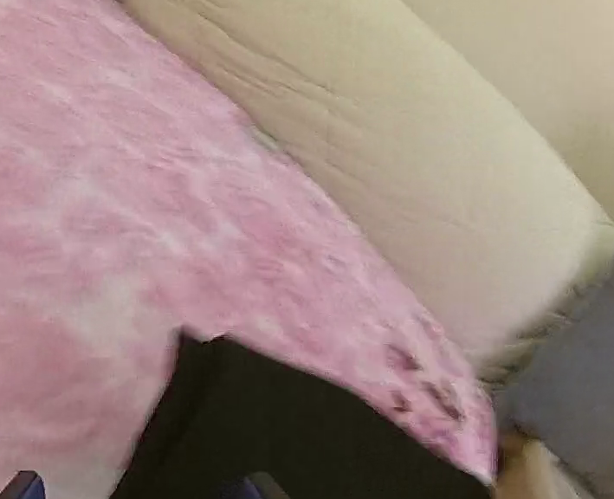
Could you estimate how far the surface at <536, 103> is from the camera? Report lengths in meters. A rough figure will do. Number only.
0.92

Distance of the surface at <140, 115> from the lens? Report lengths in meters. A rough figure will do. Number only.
0.57

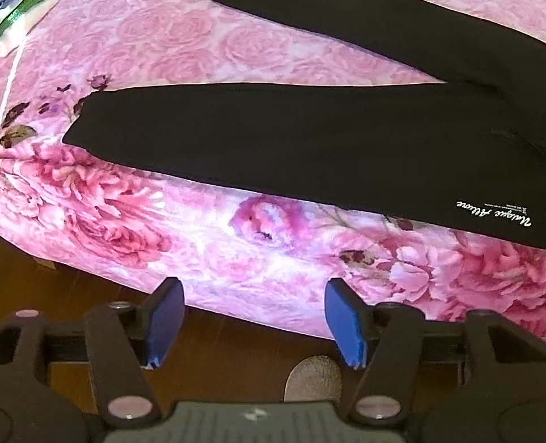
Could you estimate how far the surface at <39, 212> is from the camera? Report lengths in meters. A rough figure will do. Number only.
0.70

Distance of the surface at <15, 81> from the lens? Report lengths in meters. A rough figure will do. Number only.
0.69

